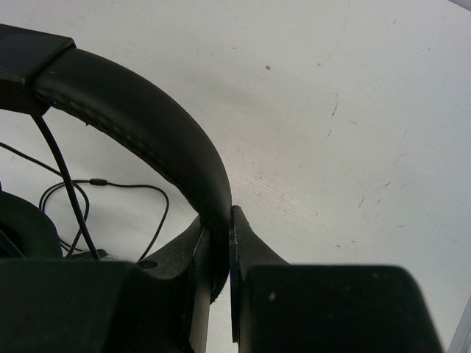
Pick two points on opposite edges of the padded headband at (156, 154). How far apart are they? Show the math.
True size ≈ 8.6 cm
Edge pixels: (62, 48), (228, 235)
Size in the image = √((228 − 62)² + (235 − 48)²) = 250 px
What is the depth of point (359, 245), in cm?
39.2
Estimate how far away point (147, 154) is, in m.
0.089
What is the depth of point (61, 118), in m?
0.401
